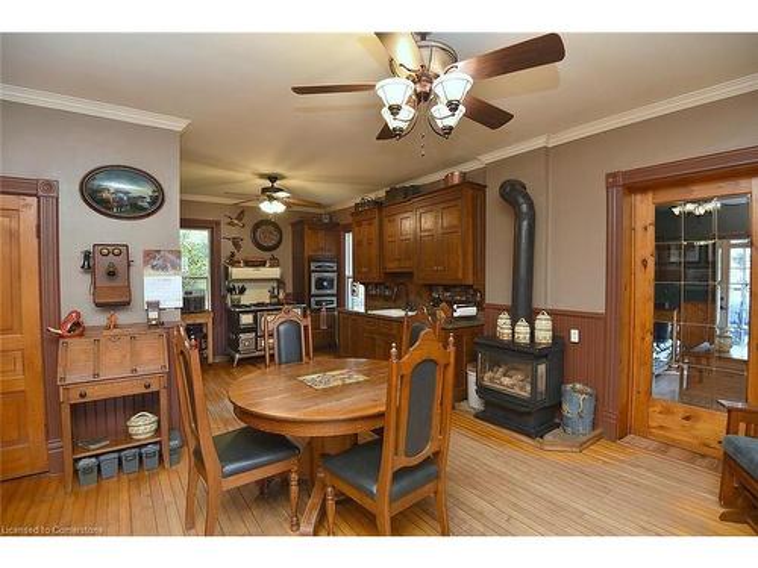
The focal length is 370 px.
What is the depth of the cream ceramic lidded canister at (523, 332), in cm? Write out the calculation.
Endpoints: (522, 317), (522, 344)
True size: about 23.7 cm
Apparent size = 344 - 317 = 27 px
Depth = focal length * true size / apparent size = 370 * 23.7 / 27 = 324.8 cm
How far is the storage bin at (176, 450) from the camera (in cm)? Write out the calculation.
Endpoints: (175, 429), (175, 465)
True size: about 26.5 cm
Apparent size = 465 - 429 = 36 px
Depth = focal length * true size / apparent size = 370 * 26.5 / 36 = 272.4 cm
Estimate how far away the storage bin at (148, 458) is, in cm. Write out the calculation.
Endpoints: (150, 444), (150, 470)
True size: about 18.9 cm
Apparent size = 470 - 444 = 26 px
Depth = focal length * true size / apparent size = 370 * 18.9 / 26 = 269.0 cm
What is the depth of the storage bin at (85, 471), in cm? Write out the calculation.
Endpoints: (87, 457), (87, 485)
True size: about 18.1 cm
Apparent size = 485 - 457 = 28 px
Depth = focal length * true size / apparent size = 370 * 18.1 / 28 = 239.2 cm
